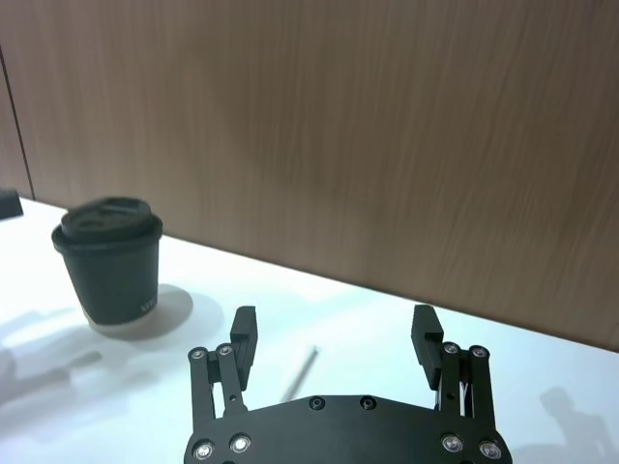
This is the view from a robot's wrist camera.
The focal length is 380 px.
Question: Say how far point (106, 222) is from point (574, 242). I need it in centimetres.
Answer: They're about 42.8 cm apart.

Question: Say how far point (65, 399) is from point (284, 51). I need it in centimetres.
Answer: They're about 36.5 cm apart.

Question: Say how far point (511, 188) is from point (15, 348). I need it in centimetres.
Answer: They're about 46.9 cm apart.

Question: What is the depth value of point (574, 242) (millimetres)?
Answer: Roughly 363 mm from the viewpoint.

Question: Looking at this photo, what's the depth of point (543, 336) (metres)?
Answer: The camera is 0.399 m from point (543, 336).

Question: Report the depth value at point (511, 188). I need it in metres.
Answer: Roughly 0.365 m from the viewpoint.

